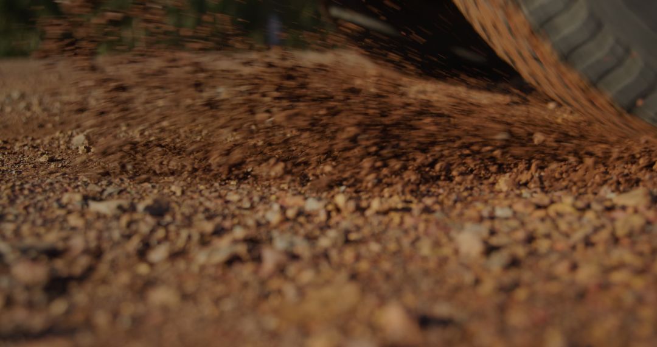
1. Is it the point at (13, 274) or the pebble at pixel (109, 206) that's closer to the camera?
The point at (13, 274).
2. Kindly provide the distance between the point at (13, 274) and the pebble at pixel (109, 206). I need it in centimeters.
13.6 centimeters.
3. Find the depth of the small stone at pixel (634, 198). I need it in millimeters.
747 millimeters.
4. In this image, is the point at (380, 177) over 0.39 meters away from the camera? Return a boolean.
True
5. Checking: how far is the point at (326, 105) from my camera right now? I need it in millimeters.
940 millimeters.
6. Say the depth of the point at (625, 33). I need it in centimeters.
73.0 centimeters.
